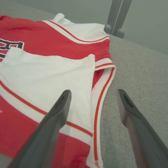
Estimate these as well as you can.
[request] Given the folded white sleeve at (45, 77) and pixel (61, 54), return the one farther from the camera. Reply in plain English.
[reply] Pixel (61, 54), it's more distant.
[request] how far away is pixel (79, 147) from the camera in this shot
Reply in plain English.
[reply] The depth is 0.115 m.
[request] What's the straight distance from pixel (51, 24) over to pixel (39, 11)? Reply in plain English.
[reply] 0.132 m or so.
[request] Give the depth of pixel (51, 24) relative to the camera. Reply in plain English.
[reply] 0.231 m, roughly.
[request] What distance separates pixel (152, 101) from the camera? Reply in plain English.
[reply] Maybe 0.184 m.
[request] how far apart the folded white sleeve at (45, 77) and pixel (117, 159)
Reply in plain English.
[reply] The distance is about 0.141 m.
